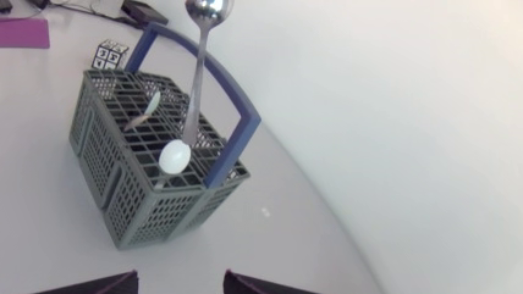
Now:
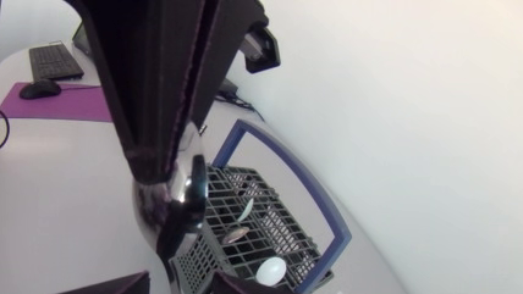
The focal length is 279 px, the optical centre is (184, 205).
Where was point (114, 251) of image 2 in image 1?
[24, 160]
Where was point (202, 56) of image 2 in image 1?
moved
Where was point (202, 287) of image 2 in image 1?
[108, 186]
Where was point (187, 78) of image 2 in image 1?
moved
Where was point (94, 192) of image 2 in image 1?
[10, 108]
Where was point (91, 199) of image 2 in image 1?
[6, 114]
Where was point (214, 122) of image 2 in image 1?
hidden
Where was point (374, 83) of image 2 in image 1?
[308, 18]
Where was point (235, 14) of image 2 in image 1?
moved
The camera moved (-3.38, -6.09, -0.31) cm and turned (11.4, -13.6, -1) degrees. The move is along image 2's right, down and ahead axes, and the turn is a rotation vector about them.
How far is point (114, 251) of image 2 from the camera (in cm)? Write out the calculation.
In image 1: (24, 160)
Lens distortion: too large to triangulate
Estimated depth ≈ 39.3 cm
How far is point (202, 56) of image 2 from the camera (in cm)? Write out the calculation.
In image 1: it moved, so can't triangulate
Estimated depth ≈ 7.1 cm
